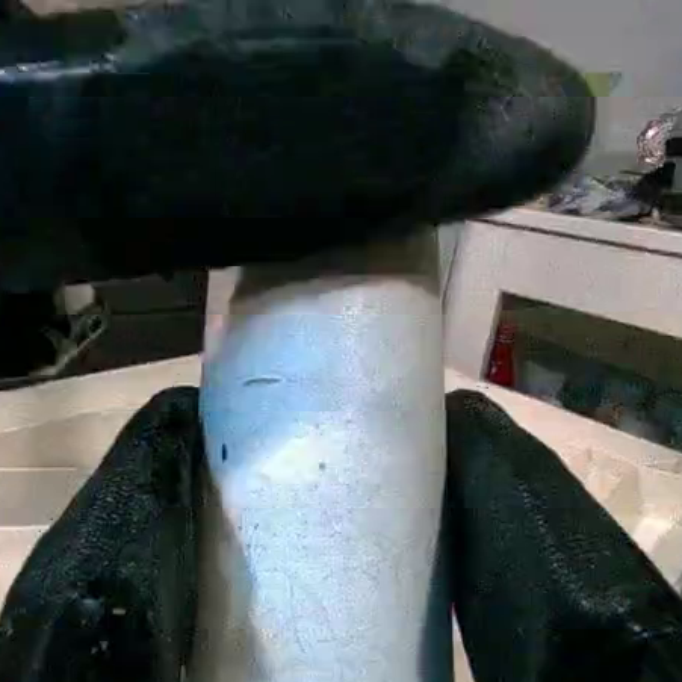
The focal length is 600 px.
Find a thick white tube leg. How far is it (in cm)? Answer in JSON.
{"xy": [325, 631], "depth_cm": 7.9}
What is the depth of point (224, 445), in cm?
8.9
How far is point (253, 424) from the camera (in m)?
0.087
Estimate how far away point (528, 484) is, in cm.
7.6
